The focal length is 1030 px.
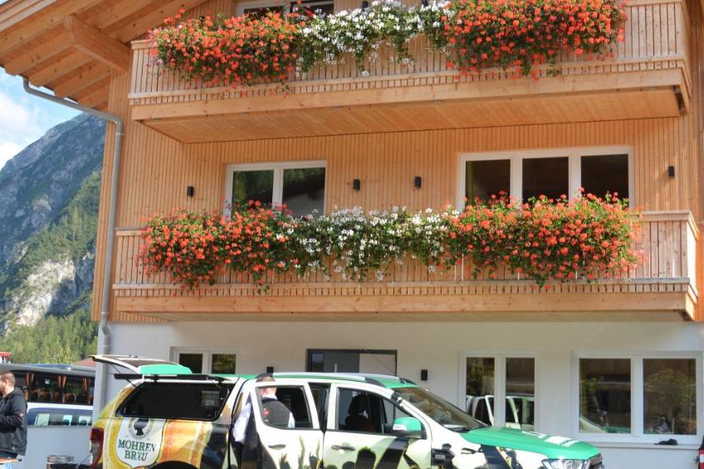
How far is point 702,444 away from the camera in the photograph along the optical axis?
1477 cm

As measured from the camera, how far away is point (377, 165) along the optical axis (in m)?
17.7

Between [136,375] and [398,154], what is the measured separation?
6.64m

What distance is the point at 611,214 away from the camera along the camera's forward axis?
1440 cm

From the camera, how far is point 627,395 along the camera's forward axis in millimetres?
15651

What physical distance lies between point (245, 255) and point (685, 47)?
7.51m

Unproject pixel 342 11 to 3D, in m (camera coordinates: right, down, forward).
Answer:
(-0.16, -3.70, 16.97)

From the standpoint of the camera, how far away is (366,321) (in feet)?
57.3

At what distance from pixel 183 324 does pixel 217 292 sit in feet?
6.70

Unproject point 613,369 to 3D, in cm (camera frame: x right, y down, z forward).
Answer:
(404, 209, 1585)

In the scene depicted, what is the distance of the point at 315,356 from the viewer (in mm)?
17851

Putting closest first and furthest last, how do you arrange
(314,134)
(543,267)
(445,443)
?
1. (445,443)
2. (543,267)
3. (314,134)

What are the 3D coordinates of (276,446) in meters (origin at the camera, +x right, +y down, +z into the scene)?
(-0.79, 2.24, 11.03)

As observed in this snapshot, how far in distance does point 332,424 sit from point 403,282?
194 inches

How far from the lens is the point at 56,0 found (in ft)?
60.4

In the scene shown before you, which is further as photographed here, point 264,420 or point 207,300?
point 207,300

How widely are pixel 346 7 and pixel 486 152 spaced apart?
3893 mm

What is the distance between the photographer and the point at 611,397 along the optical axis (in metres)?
15.8

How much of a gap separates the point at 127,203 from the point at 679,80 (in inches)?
400

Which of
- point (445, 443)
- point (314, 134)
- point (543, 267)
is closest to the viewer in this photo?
point (445, 443)

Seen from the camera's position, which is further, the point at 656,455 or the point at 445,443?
the point at 656,455

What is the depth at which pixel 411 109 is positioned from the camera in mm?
16442
